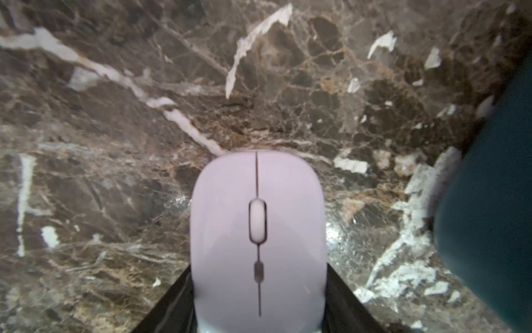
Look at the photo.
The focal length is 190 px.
The gap between the jaw tips and the white mouse is about 0.030 metres.
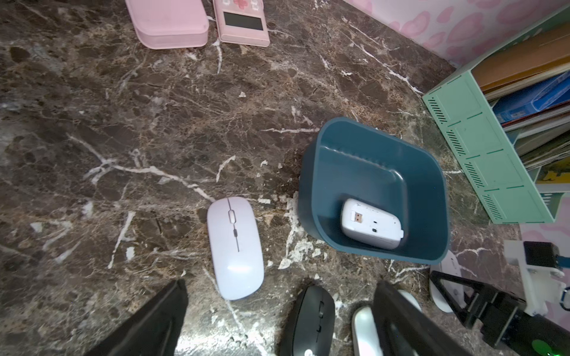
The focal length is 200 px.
The gap between the jaw tips and the black mouse seen at column 307, row 334 is about 0.191 metres.
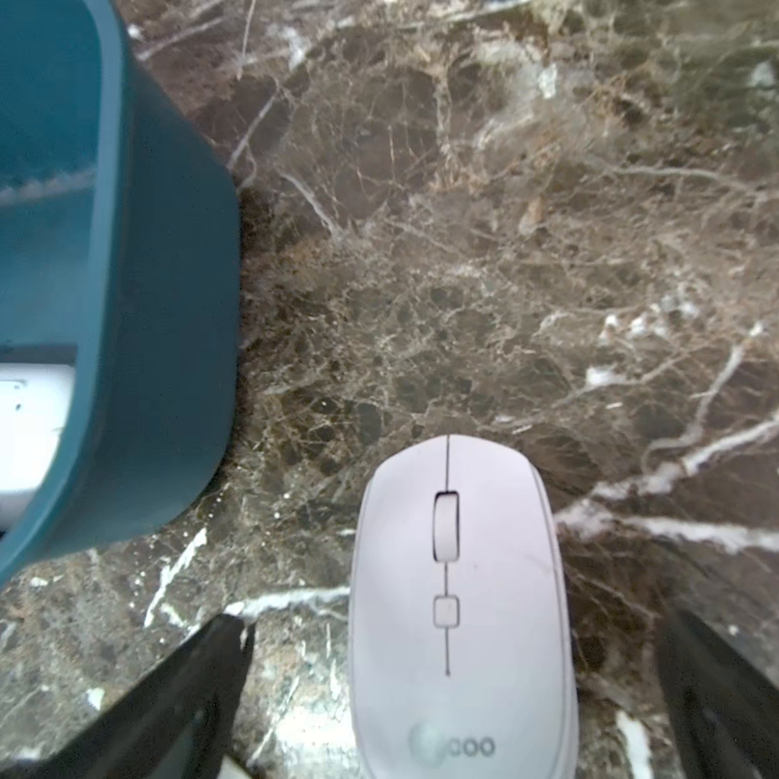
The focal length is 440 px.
The gap between the jaw tips and the white computer mouse is about 0.013 metres.
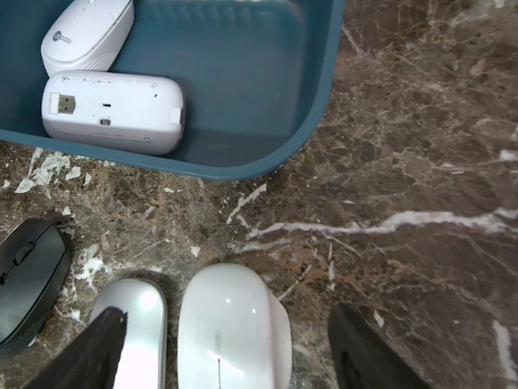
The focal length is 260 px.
The gap between the jaw tips and the white computer mouse seen at column 234, row 338 is about 0.057 metres.
